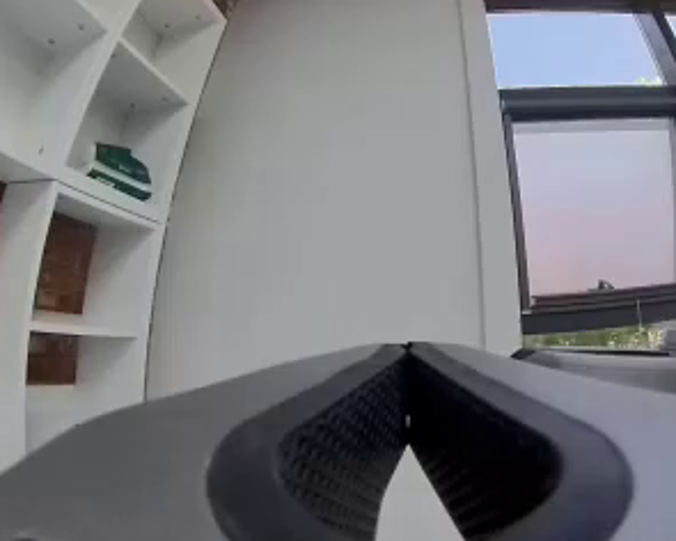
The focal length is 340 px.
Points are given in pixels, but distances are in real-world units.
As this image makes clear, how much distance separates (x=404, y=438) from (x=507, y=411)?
5.6cm

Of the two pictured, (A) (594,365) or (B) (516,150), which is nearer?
(A) (594,365)

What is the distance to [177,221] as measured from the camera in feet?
4.206

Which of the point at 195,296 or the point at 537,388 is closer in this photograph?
the point at 537,388

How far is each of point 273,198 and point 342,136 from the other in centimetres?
31.6

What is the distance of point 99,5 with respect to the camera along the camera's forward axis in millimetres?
656

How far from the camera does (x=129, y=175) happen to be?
747mm

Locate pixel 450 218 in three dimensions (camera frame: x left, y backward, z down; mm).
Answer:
(-327, -974, -143)

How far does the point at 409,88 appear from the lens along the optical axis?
1.072m

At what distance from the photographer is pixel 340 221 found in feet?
3.541

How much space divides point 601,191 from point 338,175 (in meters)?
1.105

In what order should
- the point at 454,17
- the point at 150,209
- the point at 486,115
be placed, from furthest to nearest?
the point at 454,17 → the point at 486,115 → the point at 150,209

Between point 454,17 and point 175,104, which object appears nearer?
point 175,104

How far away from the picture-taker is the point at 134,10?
626 millimetres

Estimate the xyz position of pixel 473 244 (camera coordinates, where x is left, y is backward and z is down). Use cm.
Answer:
(-38.3, -94.5, -6.4)

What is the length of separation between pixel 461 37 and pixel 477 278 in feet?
2.969

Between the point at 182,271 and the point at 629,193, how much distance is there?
1796 mm

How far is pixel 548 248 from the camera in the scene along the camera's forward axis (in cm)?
122.2

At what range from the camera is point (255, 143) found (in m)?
1.231

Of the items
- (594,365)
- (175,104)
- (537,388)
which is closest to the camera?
(537,388)

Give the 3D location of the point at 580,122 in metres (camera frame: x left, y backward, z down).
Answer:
(-1.063, -1.177, -0.602)

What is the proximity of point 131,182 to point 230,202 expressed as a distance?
0.476m

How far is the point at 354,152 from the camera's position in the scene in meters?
1.100
